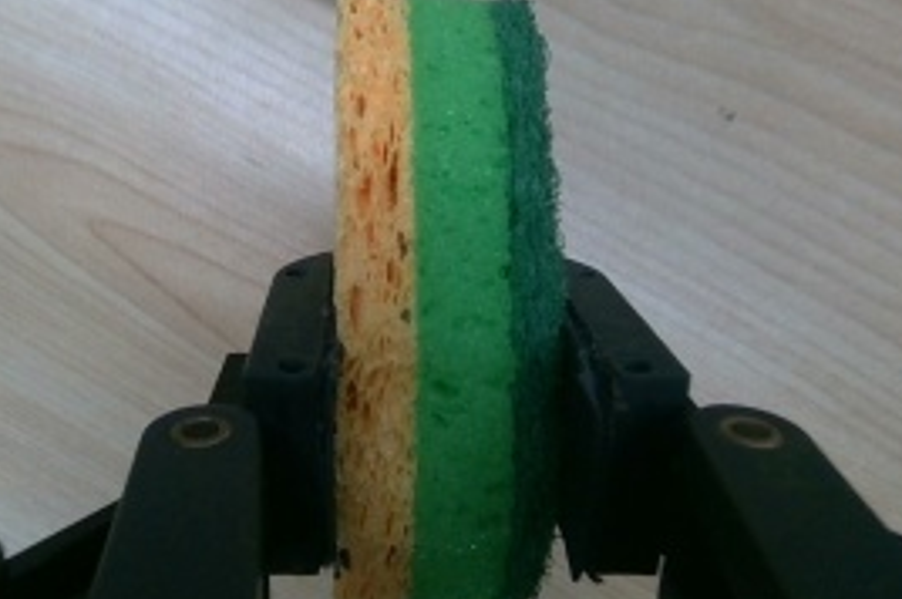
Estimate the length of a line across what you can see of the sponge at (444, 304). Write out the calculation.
True size ~ 2.6 cm
Opposite edges: (338, 304), (560, 304)
Size in the image = 560 - 338 = 222 px
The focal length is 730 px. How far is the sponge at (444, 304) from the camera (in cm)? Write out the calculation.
Depth = focal length * true size / size in the image = 730 * 2.6 / 222 = 8.5 cm
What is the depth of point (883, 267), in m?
0.189
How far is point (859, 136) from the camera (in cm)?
19.0
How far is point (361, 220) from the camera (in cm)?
8.4
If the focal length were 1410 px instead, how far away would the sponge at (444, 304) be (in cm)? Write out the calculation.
Depth = focal length * true size / size in the image = 1410 * 2.6 / 222 = 16.5 cm
